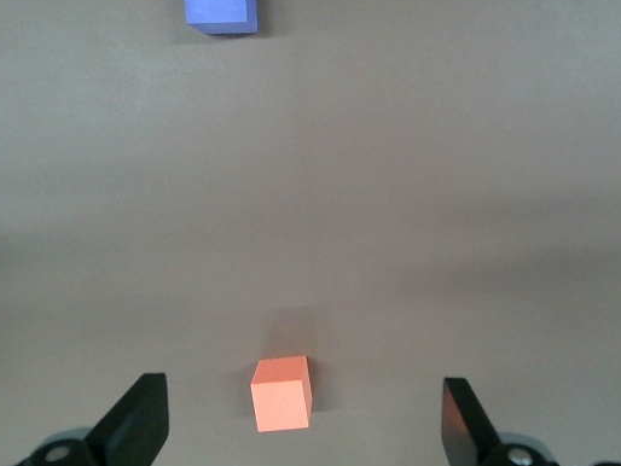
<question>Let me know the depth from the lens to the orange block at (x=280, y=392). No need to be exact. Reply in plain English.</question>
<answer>The camera is 55 centimeters from the orange block at (x=280, y=392).</answer>
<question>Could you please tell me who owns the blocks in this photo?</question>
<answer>I'm sorry, but the photo doesn't show who owns them.</answer>
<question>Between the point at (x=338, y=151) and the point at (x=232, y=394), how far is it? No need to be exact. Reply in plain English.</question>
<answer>I get 34 centimeters.</answer>
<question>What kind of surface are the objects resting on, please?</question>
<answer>A plain, smooth grey surface.</answer>
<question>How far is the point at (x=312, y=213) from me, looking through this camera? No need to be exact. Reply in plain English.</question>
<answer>55 centimeters from the camera.</answer>
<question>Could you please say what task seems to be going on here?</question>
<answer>A gripper with open fingers seems to be getting ready to pick up a block.</answer>
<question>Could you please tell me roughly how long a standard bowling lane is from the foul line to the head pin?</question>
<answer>About 18 metres (60 feet).</answer>
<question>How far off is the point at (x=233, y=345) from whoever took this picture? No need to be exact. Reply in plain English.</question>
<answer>Around 60 centimeters.</answer>
